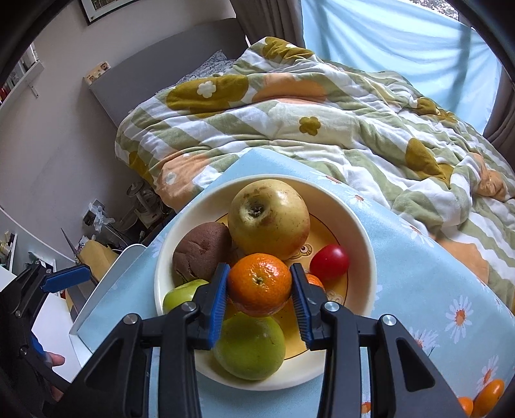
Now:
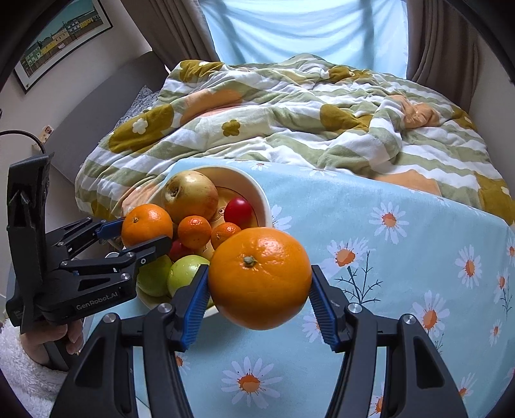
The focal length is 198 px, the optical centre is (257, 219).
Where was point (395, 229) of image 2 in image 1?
[460, 327]
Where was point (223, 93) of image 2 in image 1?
[308, 84]
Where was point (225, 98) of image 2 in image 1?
[307, 90]
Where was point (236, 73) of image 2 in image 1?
[326, 68]
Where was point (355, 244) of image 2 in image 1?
[427, 337]
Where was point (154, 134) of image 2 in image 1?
[220, 103]
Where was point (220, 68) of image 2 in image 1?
[308, 57]
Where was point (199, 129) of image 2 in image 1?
[273, 114]
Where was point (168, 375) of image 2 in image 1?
on the gripper
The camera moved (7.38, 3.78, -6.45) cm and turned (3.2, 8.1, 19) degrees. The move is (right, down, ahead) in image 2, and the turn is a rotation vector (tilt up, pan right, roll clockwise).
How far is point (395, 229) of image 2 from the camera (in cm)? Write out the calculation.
In image 1: (460, 327)
Lens distortion: too large to triangulate
Estimated depth ~ 19.3 cm
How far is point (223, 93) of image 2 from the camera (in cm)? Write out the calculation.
In image 1: (308, 84)
Lens distortion: too large to triangulate
Estimated depth ~ 66.3 cm
